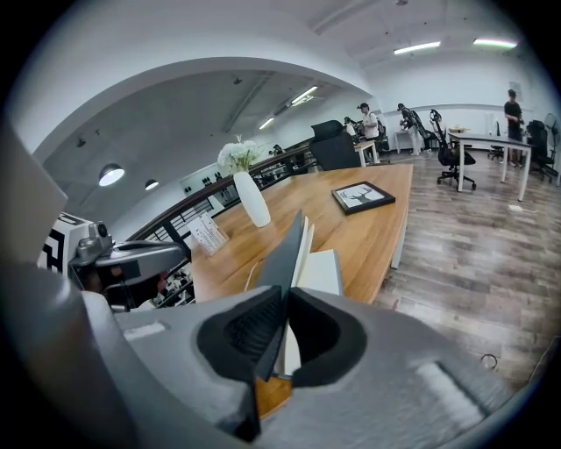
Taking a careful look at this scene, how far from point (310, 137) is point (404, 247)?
578.3 centimetres

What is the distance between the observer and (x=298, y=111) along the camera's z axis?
4.89 meters

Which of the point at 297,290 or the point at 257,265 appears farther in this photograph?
the point at 257,265

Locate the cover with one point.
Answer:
(287,249)

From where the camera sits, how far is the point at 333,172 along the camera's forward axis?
839 millimetres

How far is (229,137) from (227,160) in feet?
20.77

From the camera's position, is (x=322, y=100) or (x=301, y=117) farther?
(x=301, y=117)

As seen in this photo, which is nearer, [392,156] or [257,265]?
[257,265]

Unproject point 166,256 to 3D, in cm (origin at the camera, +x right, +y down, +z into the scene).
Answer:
(-13.5, 4.1, 12.1)

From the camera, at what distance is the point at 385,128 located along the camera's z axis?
3.31 m

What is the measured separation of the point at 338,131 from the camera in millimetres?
1121

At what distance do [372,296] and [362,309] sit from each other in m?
0.13

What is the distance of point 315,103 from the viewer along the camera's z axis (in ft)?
14.08

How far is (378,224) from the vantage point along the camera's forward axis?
26.5cm

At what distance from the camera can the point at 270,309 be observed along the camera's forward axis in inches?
3.39

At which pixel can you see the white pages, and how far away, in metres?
(322, 272), 0.219 metres

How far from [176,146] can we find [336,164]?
5.59 m

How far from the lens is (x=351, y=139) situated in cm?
115.9

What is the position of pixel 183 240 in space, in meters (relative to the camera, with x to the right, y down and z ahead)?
(-0.792, 0.156, 0.893)
